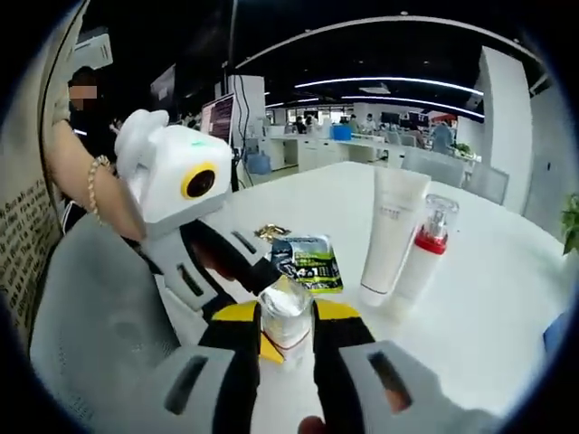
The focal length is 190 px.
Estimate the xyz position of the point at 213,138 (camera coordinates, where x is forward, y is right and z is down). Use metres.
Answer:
(0.114, -0.050, -0.052)

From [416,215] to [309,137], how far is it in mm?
3010

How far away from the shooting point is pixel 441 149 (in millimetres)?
2630

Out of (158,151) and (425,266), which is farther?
(425,266)

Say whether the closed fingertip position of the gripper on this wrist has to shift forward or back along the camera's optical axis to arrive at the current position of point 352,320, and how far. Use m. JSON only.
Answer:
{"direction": "back", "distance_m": 0.050}

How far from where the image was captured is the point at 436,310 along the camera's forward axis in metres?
0.193

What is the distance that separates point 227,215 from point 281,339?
4.38 inches

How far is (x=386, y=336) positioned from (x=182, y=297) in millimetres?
232

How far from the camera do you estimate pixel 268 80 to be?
4.352m

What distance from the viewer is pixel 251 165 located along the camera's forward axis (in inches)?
141.69

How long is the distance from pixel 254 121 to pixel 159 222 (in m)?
4.401

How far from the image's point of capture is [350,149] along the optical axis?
9.279ft

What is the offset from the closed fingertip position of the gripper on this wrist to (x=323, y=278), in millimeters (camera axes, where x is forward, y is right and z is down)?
(162, 46, 43)

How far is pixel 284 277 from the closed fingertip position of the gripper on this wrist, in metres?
0.031

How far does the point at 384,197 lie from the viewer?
0.584 feet

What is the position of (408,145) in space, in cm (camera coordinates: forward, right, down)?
(293.4, 231.6, -137.0)

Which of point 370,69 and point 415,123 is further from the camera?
point 415,123

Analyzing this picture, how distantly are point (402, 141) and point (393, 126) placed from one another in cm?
172.5

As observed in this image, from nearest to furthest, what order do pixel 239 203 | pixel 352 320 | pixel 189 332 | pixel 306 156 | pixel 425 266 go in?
pixel 352 320 → pixel 425 266 → pixel 189 332 → pixel 239 203 → pixel 306 156

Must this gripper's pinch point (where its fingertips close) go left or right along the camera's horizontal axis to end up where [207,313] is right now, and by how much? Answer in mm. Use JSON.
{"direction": "left", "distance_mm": 65}

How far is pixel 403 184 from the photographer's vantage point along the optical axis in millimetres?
162

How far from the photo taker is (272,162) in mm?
3772

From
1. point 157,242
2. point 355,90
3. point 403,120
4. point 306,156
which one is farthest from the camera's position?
point 355,90

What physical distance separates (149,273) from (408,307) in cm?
44.4

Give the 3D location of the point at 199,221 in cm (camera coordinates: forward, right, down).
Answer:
(14.5, -7.3, 0.4)

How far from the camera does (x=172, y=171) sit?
91 millimetres

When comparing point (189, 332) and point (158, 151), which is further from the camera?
point (189, 332)
